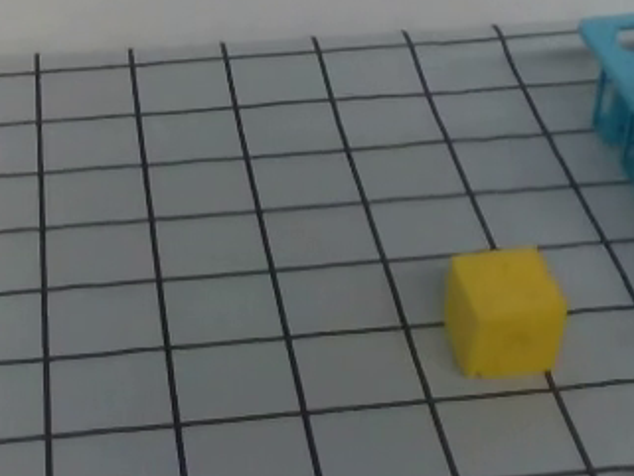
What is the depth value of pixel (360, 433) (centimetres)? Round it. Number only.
48

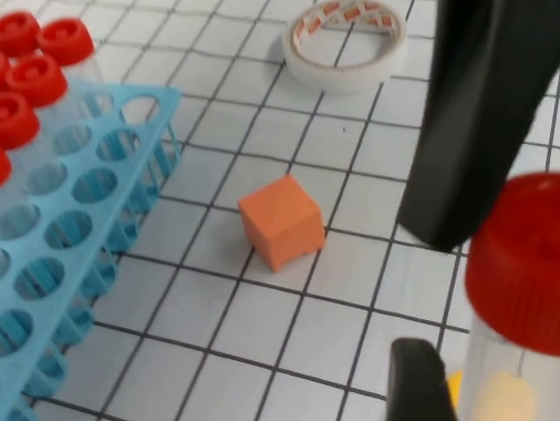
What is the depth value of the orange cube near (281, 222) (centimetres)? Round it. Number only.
37

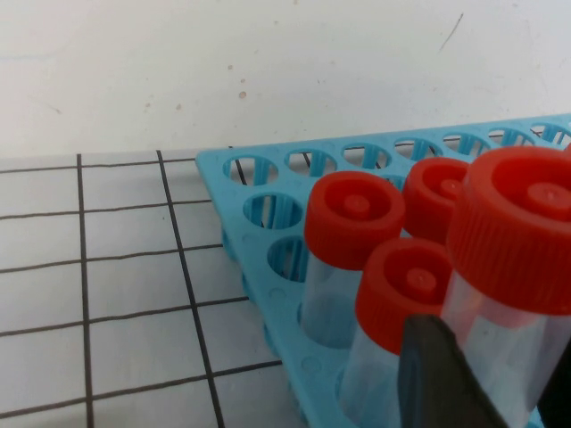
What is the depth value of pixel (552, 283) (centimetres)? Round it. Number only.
9

